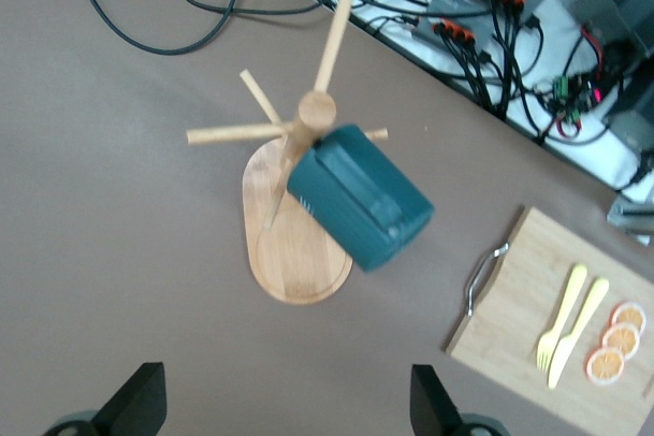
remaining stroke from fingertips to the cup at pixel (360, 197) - 0.13 meters.
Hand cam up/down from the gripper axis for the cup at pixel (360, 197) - Up.
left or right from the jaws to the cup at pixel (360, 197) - Right.
